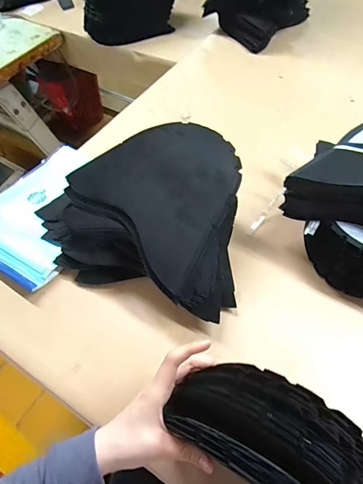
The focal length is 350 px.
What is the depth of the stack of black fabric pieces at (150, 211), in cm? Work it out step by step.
Endpoints: (35, 214), (236, 214)
Actual size ~ 33.1 cm
Size in pixels = 236 - 35 = 201 px
Distance = focal length * actual size / size in pixels = 350 * 33.1 / 201 = 57.6 cm
